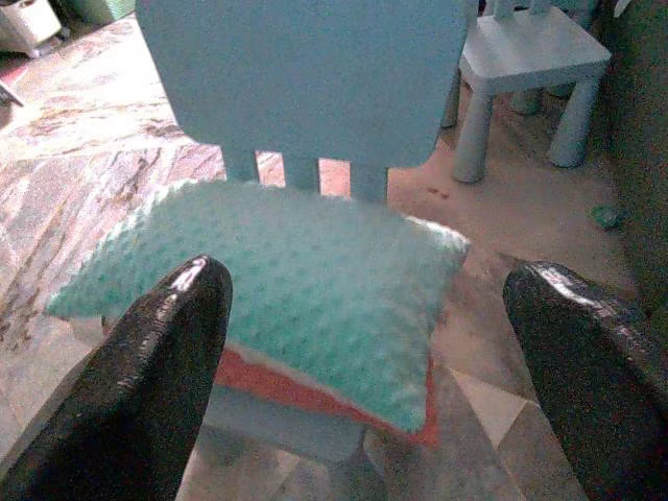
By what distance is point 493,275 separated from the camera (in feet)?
3.195

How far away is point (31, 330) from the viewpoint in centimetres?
102.8

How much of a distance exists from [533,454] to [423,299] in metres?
0.536

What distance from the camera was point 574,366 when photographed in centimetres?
7.7

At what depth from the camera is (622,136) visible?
914 millimetres

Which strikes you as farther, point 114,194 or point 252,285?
point 114,194

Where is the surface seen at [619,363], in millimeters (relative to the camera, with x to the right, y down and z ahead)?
(44, 18, 65)

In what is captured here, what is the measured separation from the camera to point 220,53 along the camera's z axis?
493mm

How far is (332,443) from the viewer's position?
0.487 m

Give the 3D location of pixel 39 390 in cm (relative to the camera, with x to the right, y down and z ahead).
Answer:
(-64.1, 31.5, 92.2)

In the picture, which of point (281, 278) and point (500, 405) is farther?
point (500, 405)

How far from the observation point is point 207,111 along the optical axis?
1.811 feet

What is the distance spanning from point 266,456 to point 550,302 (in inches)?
32.15

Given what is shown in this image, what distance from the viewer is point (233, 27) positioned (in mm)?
469

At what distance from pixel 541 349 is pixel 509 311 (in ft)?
0.056

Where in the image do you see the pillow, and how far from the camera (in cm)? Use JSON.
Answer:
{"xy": [283, 282], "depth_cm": 39.3}

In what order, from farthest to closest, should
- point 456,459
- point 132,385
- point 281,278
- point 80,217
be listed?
point 80,217
point 456,459
point 281,278
point 132,385

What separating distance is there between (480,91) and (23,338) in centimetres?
122.4
